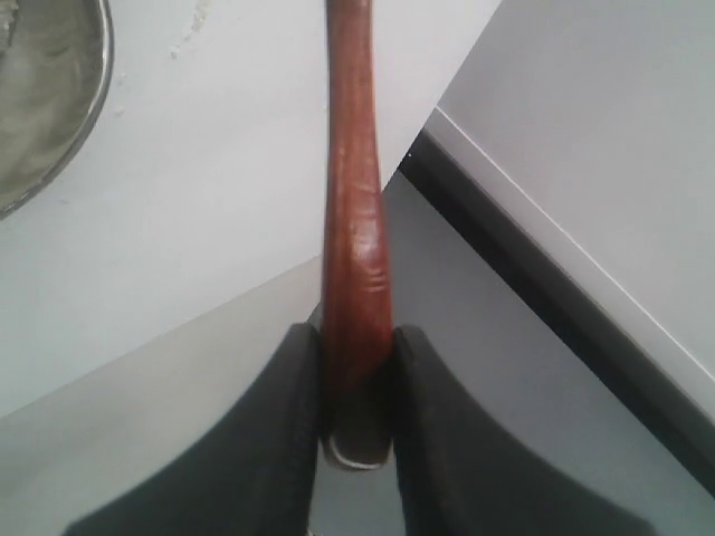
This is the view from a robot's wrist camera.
Looking at this photo, what's the depth of the dark reddish-brown wooden spoon @ (354, 202)?
Options: 16.3 inches | 8.6 inches | 30.6 inches | 4.6 inches
Answer: 4.6 inches
I want to know how far the surface at (444, 220) is from the camera.
Options: 70.4 inches | 23.3 inches | 40.5 inches
Answer: 40.5 inches
I'd like to know how much farther the surface at (525, 374) is than the surface at (122, 451) from where the camera is.
Options: 9.3 inches | 2.6 inches | 4.9 inches | 1.3 inches
Answer: 9.3 inches
